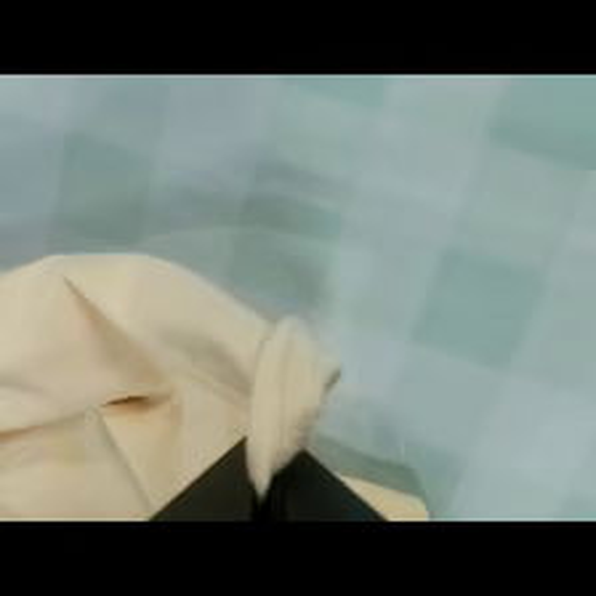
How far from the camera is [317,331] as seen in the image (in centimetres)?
25.5

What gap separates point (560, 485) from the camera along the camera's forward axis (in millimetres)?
249

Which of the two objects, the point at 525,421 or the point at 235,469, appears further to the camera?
the point at 525,421

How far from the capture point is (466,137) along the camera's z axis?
0.226m

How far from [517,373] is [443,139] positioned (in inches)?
3.77

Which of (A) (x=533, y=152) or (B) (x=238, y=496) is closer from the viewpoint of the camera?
(B) (x=238, y=496)

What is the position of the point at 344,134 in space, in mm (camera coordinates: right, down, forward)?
(33, -76, 234)

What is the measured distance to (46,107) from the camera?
0.829 ft

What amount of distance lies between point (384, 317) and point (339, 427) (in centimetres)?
5.2

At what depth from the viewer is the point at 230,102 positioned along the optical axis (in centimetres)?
24.0

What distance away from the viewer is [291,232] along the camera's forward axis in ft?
0.814

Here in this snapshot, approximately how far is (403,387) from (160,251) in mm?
117

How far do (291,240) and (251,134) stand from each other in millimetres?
45

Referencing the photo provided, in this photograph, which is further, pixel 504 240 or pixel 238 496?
pixel 504 240

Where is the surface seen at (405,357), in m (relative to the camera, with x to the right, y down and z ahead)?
(0.060, 0.011, 0.250)

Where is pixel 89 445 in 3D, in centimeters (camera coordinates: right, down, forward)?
(-7.0, 4.7, 25.0)

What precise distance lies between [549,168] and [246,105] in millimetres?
116

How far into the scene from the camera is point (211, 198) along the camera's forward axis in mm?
251

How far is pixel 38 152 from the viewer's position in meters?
0.259

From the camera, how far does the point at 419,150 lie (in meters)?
0.230
